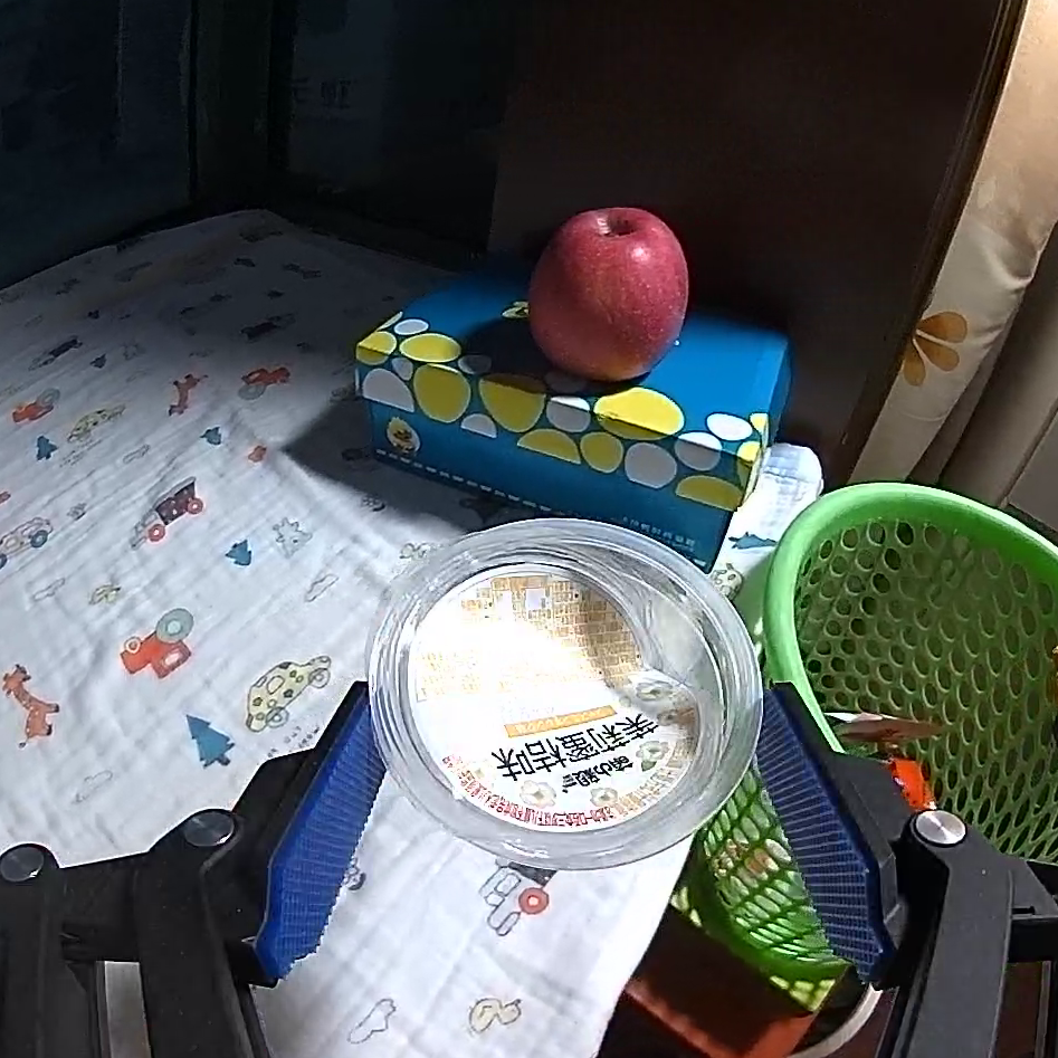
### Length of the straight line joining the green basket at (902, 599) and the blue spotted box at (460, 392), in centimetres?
31.1 centimetres

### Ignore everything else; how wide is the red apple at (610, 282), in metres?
0.078 metres

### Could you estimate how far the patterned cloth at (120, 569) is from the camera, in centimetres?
32.5 centimetres

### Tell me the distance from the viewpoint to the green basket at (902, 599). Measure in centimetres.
42.0 centimetres

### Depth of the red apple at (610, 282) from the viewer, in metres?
0.306 metres

